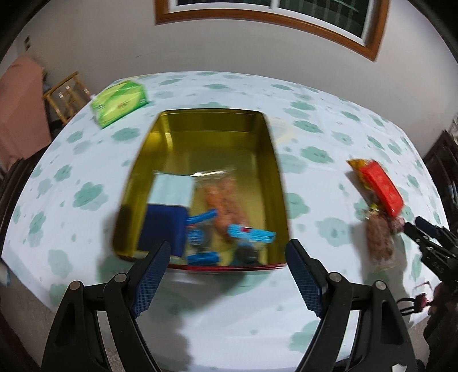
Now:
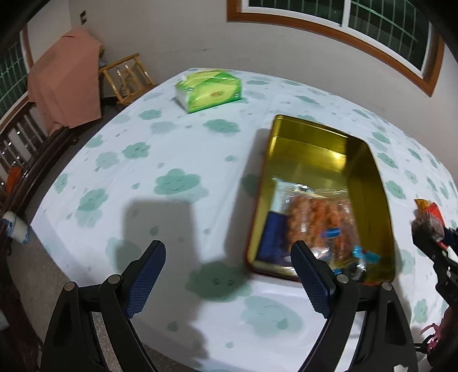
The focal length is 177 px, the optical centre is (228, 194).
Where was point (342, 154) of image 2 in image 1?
[243, 131]
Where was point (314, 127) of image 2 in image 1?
[204, 113]
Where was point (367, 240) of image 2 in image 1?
[269, 215]
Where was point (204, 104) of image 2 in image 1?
[113, 117]
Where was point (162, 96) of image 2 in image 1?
[86, 116]
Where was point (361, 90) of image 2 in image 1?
[296, 67]
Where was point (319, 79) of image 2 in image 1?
[251, 63]
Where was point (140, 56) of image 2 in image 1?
[79, 74]
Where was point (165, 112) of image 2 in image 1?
[85, 132]
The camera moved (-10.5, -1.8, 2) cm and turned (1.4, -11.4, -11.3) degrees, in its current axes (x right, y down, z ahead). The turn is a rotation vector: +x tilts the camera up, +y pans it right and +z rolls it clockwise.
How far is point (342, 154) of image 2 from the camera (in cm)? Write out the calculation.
Same point in image 1: (243, 131)
Lens distortion: too large to triangulate
Depth ≈ 26.8 cm
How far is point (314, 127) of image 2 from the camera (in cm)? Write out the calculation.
Same point in image 1: (204, 113)
Lens distortion: too large to triangulate
Depth ≈ 25.0 cm
